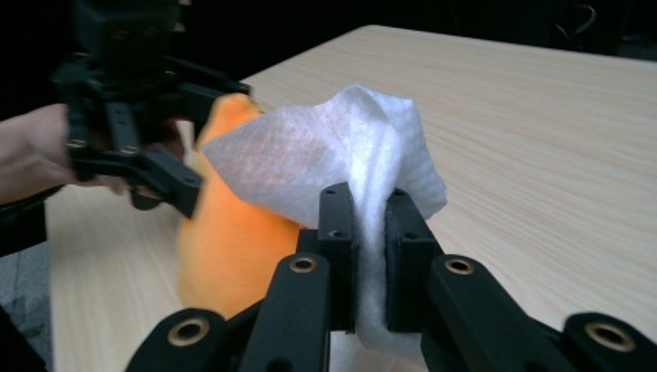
Is it the white wipe at (326, 155) or the spot at (124, 117) that's closer to the camera?
the white wipe at (326, 155)
Q: distance between the white wipe at (326, 155) and the spot at (124, 117)?
13 cm
What's the camera depth reading for the spot at (478, 113)?
35 cm
